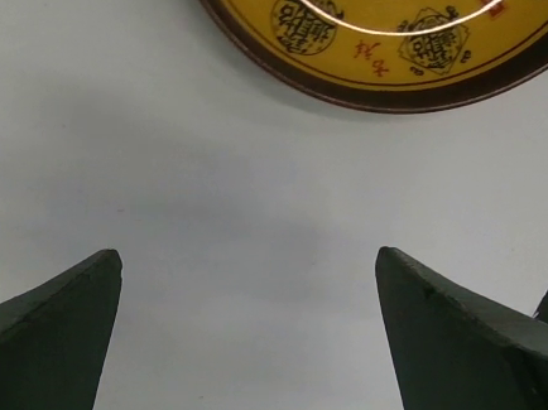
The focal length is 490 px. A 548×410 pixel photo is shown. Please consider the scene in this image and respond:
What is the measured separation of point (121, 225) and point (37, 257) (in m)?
0.041

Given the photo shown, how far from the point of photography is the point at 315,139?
0.182 meters

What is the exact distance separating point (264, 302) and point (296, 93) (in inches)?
3.37

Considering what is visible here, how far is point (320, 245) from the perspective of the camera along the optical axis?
0.646 feet

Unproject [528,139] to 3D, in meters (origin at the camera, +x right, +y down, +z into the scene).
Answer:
(0.091, -0.024, 0.180)

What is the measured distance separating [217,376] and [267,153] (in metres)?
0.104

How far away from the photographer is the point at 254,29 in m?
0.157

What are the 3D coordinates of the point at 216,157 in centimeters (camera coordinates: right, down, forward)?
(-2.1, -1.9, 18.6)

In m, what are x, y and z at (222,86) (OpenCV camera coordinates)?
(-0.018, -0.043, 0.177)

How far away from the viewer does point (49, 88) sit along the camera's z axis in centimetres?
17.8

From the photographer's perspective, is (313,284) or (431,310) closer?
(431,310)

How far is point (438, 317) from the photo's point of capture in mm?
102

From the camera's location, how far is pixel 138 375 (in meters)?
0.222

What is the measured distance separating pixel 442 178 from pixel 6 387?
0.155 m

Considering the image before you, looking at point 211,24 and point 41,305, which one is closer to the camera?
point 41,305

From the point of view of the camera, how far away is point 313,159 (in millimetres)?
185

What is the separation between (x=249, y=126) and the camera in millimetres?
181

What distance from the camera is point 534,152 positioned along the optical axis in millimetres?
182

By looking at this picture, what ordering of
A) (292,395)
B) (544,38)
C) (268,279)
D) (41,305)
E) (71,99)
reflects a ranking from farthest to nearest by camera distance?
(292,395) → (268,279) → (71,99) → (544,38) → (41,305)

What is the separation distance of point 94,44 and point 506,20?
5.41 inches

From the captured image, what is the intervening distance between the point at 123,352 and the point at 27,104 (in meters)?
0.112

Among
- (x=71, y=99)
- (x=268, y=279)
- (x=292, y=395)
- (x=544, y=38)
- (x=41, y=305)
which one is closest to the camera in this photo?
(x=41, y=305)
